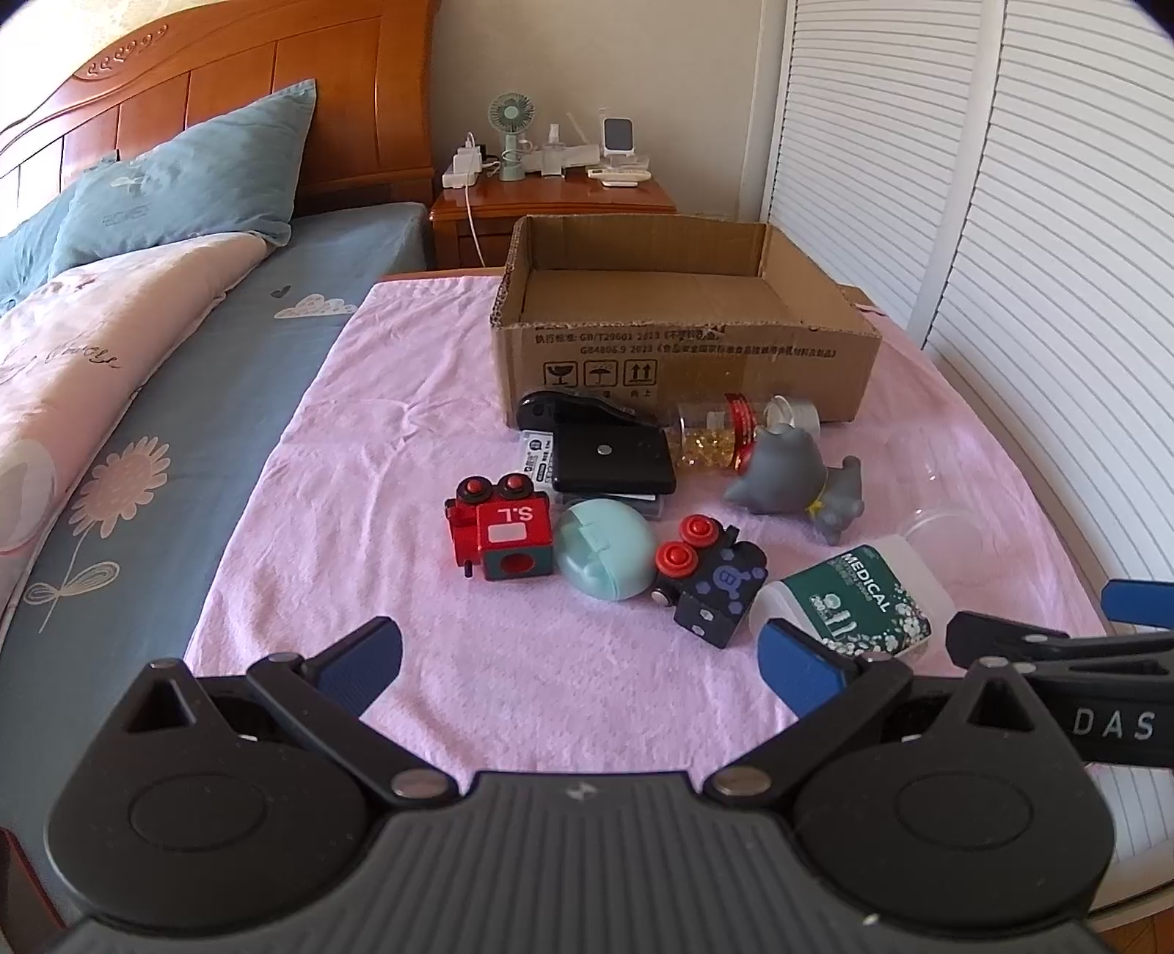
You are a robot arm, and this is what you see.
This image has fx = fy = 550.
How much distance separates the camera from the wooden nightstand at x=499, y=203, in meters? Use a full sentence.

The distance between the lens and the wooden nightstand at x=499, y=203 is 0.928m.

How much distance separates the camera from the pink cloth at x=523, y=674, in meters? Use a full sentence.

The distance between the lens and the pink cloth at x=523, y=674 is 0.237m.

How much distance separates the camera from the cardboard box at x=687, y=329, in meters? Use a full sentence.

The distance between the lens and the cardboard box at x=687, y=329 is 0.306m.

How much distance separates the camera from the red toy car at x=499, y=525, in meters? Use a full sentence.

The distance between the lens and the red toy car at x=499, y=525 is 0.263m.

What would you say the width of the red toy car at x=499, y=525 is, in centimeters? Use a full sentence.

For the red toy car at x=499, y=525, the width is 5.1cm.

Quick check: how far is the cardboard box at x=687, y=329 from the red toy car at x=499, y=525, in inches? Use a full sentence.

The vector from the cardboard box at x=687, y=329 to the red toy car at x=499, y=525 has a length of 6.2in.

